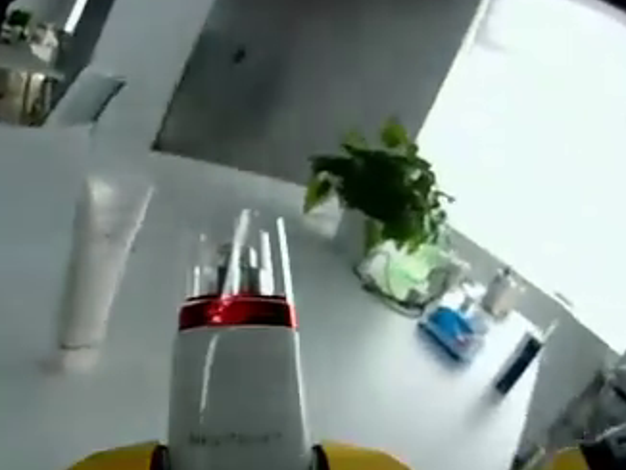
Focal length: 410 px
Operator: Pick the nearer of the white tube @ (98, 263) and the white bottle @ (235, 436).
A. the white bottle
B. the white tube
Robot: A
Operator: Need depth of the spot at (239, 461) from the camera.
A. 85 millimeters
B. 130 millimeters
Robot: A
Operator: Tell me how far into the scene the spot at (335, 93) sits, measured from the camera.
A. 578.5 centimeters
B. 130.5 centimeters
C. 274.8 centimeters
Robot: C
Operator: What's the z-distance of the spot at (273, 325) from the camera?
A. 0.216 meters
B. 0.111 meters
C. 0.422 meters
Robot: B
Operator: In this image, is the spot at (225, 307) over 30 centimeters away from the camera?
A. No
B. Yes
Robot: A
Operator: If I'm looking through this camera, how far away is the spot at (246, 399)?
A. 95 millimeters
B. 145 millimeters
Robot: A
